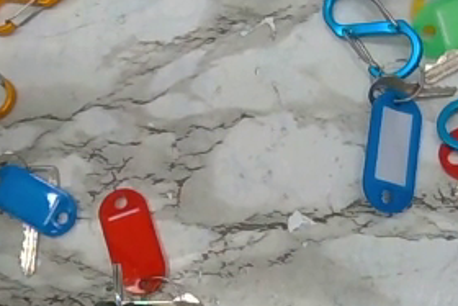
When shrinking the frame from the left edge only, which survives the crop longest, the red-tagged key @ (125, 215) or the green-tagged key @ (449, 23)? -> the green-tagged key
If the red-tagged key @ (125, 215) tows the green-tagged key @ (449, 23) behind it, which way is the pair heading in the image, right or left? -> left
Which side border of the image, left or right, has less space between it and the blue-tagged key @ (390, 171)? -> right
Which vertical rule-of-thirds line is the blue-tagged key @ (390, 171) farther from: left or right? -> left
